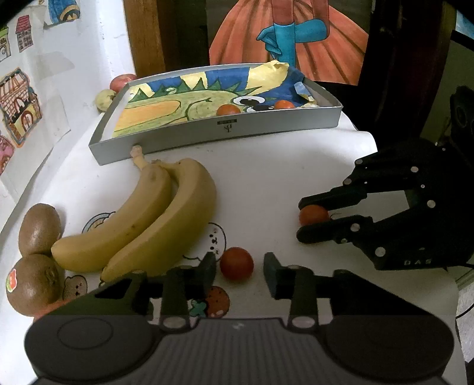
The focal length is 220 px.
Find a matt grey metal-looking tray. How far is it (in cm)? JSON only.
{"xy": [170, 94], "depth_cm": 38.3}
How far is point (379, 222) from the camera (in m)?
0.13
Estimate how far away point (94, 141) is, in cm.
24.5
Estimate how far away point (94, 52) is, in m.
0.31
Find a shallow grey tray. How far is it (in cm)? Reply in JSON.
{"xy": [325, 116], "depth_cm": 27.1}
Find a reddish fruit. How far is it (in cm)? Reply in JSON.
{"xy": [236, 259], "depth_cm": 15.1}
